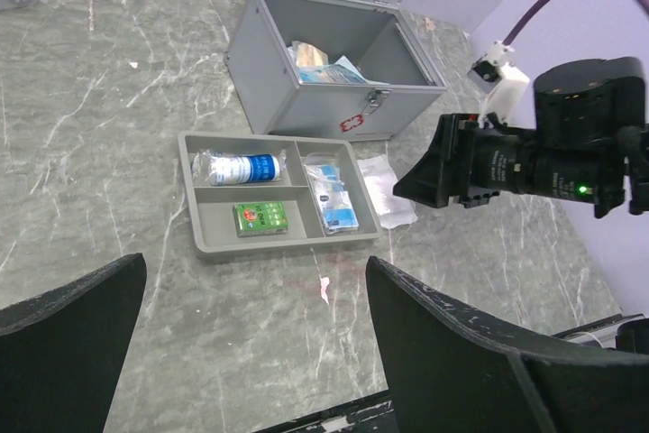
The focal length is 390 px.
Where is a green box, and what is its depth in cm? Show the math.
Location: (259, 216)
Edges: (235, 220), (286, 216)
Span in pixels = sqrt((286 - 235)^2 + (220 - 216)^2) = 51 px
Real span ≈ 5.9 cm
Distance from the camera = focal length * real span / span in pixels = 390 * 5.9 / 51 = 45.1 cm
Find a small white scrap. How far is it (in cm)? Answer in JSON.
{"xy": [323, 280], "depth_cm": 45.5}
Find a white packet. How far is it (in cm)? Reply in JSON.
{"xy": [394, 207], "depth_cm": 55.2}
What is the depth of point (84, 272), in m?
0.354
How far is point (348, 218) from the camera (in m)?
0.495
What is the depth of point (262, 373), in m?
0.379
